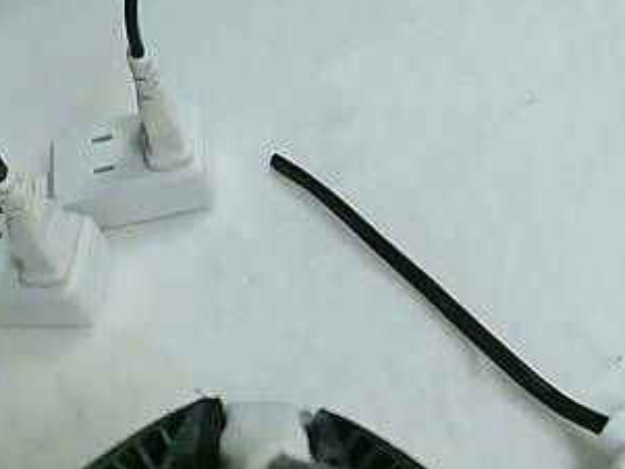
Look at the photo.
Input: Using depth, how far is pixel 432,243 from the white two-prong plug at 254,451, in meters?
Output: 0.159
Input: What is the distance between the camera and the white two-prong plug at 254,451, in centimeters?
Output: 12.3
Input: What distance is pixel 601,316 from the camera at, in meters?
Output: 0.254
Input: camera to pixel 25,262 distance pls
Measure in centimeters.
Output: 25.8
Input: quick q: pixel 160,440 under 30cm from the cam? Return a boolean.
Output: True
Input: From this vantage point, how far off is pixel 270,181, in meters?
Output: 0.294
